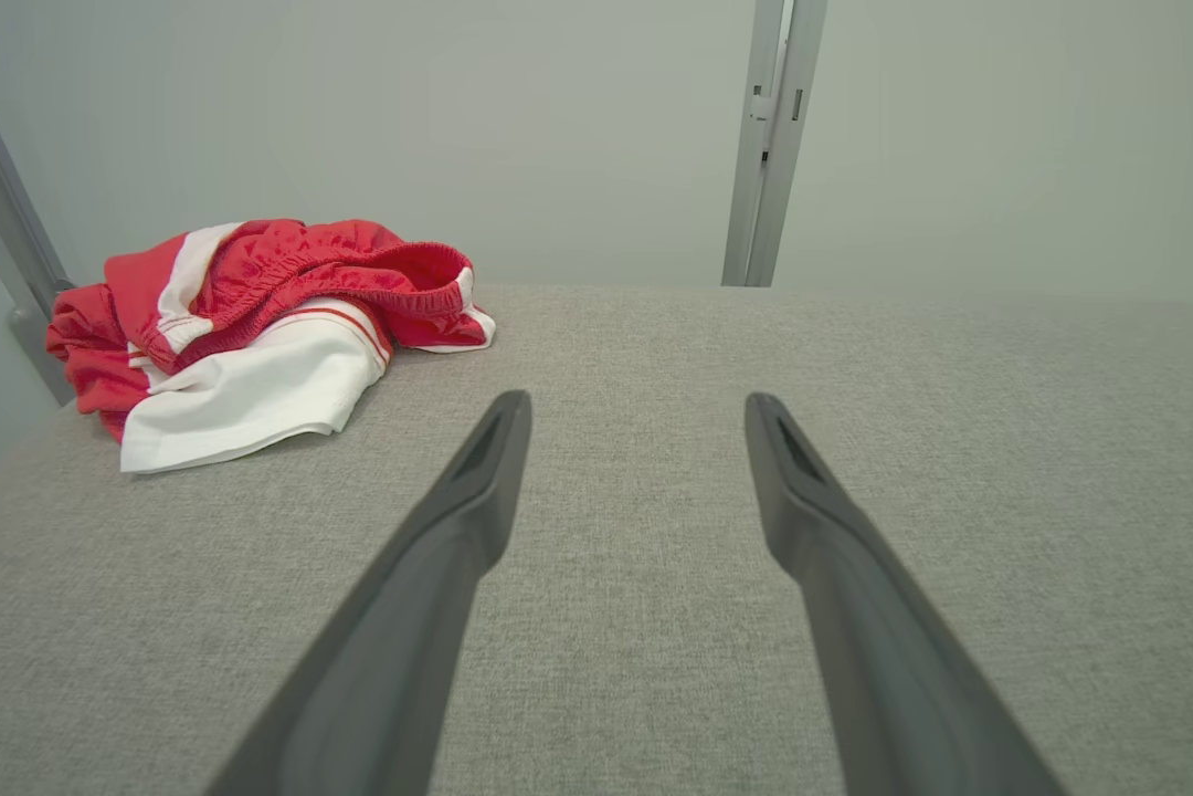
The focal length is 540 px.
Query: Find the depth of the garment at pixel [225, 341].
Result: 29.4 centimetres
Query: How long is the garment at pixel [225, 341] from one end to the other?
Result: 22.4 centimetres
